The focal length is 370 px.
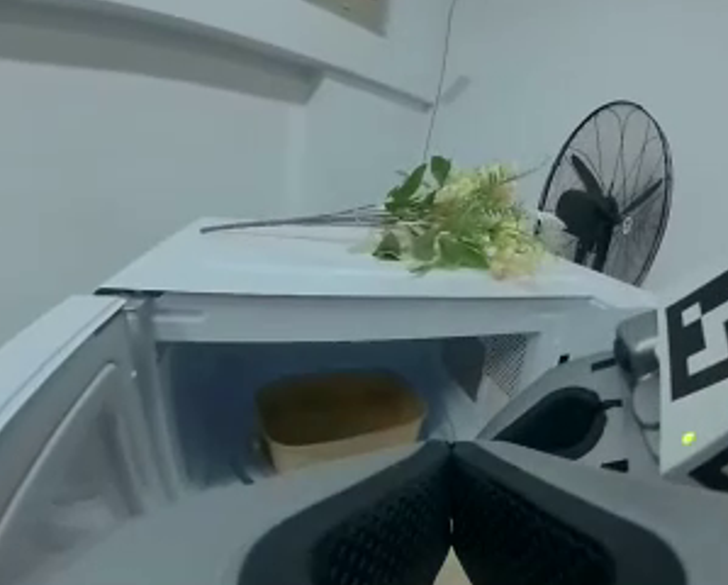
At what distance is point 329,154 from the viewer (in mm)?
1490

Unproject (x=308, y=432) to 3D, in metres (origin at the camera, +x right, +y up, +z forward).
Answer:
(-0.064, -0.153, 0.401)

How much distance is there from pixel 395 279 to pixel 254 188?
4.143 ft

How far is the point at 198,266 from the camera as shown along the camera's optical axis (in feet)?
0.818

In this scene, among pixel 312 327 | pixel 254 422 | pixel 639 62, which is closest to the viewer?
pixel 312 327

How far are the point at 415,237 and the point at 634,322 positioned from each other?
200 mm

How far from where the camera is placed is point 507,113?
152.0 cm

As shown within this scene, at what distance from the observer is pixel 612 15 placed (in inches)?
42.85

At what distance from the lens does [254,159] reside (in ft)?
4.394

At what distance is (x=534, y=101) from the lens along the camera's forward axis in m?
1.420

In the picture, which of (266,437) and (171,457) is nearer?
(171,457)

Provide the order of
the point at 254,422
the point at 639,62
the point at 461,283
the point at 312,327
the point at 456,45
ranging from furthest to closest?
1. the point at 456,45
2. the point at 639,62
3. the point at 254,422
4. the point at 461,283
5. the point at 312,327

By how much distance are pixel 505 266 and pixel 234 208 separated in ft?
4.125

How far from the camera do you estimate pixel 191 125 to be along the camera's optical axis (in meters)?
1.140

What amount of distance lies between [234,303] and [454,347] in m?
0.297

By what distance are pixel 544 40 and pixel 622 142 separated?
0.796 metres

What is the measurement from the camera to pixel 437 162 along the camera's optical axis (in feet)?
1.028

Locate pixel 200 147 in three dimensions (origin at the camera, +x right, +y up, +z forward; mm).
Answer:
(-569, 478, 1192)

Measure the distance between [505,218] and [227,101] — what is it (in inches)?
48.24

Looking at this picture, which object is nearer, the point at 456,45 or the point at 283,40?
the point at 283,40

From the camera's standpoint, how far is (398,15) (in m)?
1.381

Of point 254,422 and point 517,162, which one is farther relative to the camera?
point 517,162

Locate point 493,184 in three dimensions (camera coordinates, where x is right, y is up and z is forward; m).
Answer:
(0.108, 0.093, 0.290)
